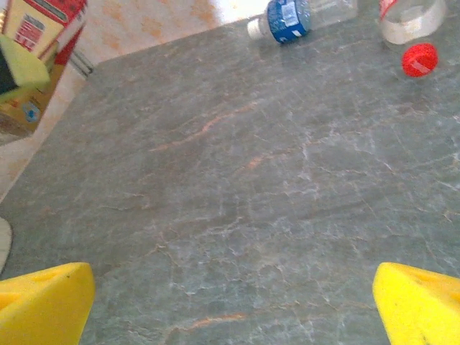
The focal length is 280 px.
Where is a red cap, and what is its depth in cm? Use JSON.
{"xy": [419, 61], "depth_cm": 27.3}
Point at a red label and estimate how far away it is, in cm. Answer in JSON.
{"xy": [29, 32], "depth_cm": 21.1}
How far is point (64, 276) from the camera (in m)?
0.080
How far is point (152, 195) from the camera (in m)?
0.385
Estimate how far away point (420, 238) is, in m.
0.224
